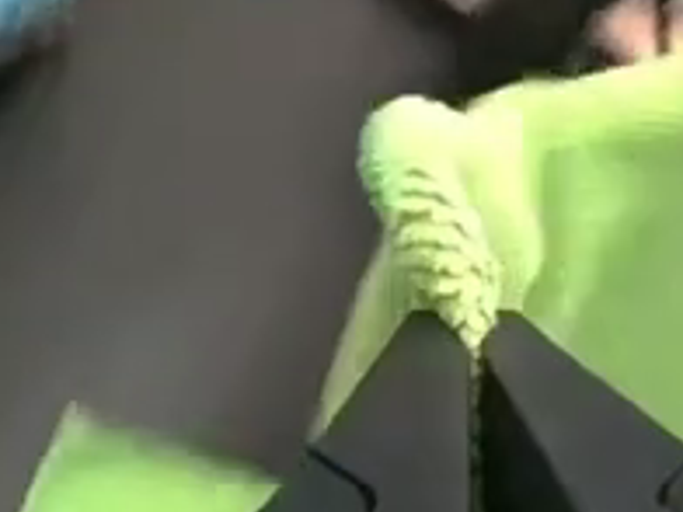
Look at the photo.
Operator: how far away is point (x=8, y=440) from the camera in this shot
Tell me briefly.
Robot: Roughly 38.8 cm from the viewpoint.
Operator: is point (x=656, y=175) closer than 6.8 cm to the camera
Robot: No.
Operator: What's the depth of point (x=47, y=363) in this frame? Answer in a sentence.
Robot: It's 41.1 cm away.
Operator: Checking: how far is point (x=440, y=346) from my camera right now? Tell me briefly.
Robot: Roughly 9.6 cm.
